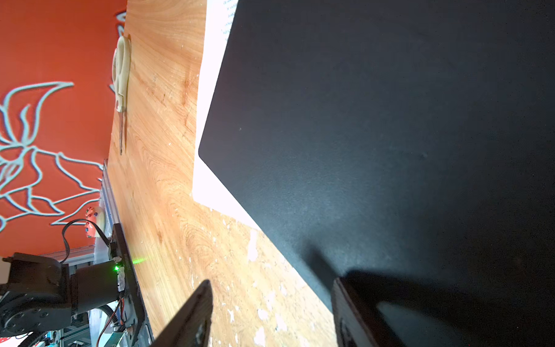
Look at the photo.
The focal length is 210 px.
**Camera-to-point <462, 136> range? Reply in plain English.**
Point <462, 136> lies at roughly 7.0 cm from the camera.

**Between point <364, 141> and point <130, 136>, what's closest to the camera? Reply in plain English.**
In this photo, of point <364, 141> and point <130, 136>, the one closer to the camera is point <364, 141>.

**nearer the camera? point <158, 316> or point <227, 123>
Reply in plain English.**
The nearer to the camera, of point <158, 316> and point <227, 123>, is point <227, 123>.

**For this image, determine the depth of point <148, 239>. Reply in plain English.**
The depth of point <148, 239> is 28.5 cm.

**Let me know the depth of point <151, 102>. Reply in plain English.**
Measured from the camera, point <151, 102> is 28.3 cm away.

